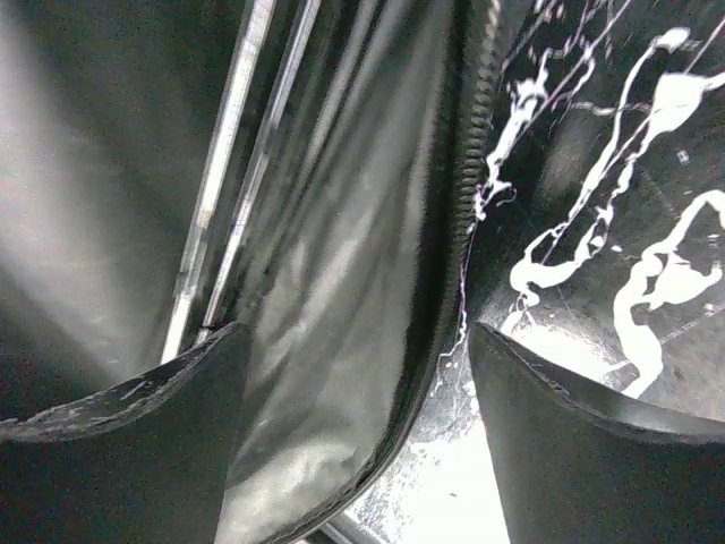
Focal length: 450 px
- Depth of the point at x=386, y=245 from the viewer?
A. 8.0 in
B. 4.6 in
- A
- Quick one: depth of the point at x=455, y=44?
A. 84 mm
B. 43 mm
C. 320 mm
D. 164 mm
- D
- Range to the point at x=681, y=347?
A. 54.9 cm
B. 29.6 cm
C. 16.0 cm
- C
